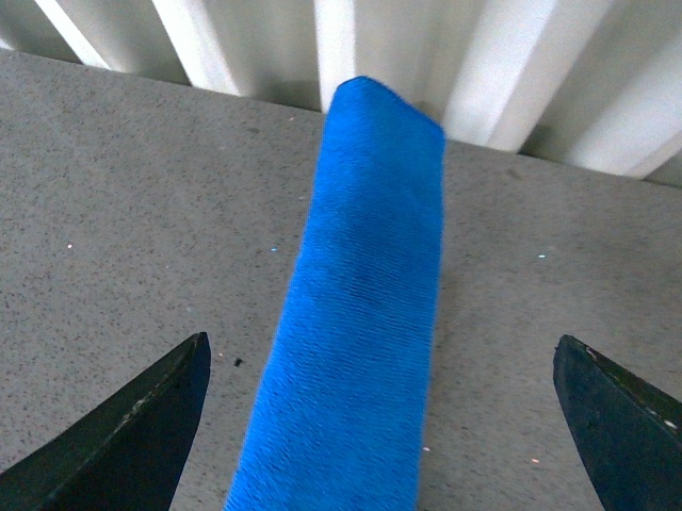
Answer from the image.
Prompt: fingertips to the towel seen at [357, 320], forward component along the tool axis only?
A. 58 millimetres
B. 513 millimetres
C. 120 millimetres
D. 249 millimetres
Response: C.

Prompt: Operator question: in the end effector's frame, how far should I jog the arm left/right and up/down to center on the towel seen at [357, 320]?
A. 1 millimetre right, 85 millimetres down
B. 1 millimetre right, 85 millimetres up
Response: A.

